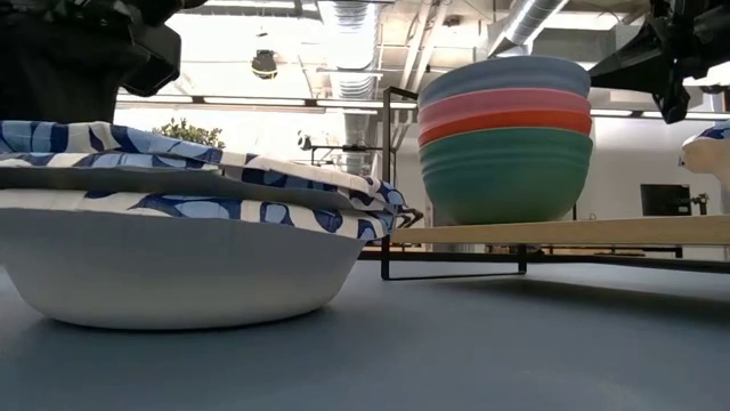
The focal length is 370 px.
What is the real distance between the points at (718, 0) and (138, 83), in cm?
53.3
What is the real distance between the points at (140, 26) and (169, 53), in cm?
2.1
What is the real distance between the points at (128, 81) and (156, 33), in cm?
4.3
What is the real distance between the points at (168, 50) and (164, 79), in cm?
2.3
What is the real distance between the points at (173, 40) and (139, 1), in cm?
6.1
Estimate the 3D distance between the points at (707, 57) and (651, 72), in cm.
4.7
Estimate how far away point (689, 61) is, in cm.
39.9
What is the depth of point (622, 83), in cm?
41.2
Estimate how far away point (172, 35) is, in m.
0.26
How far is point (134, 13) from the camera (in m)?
0.23
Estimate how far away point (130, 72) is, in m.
0.26
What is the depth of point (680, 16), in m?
0.33
